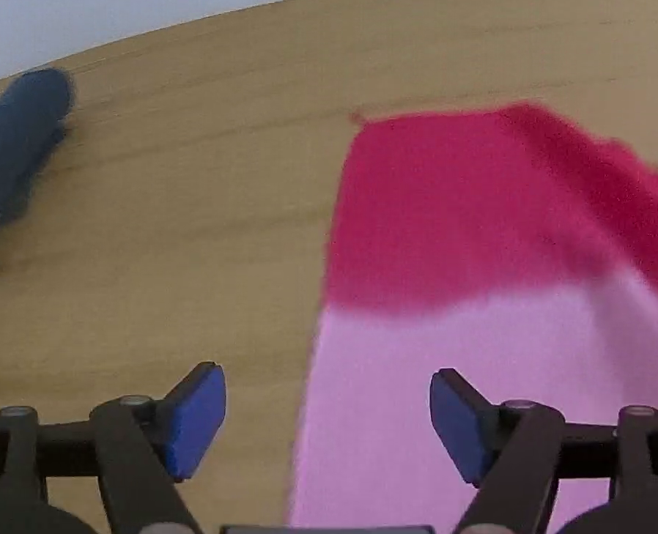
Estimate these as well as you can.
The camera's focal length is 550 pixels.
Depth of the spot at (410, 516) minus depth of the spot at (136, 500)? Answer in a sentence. It's 7.3 in farther away.
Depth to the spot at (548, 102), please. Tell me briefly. Looks like 17.5 in.
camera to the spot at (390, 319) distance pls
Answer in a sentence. I'd say 13.0 in.
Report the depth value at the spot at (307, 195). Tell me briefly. Close to 16.5 in.
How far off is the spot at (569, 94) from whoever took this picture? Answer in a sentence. Its depth is about 17.7 in.
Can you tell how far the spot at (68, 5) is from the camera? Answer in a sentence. I'd estimate 26.8 in.
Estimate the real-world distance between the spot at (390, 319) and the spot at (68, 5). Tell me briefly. approx 27.2 in
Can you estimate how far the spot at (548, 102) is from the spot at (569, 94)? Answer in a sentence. It comes to 1.1 in.
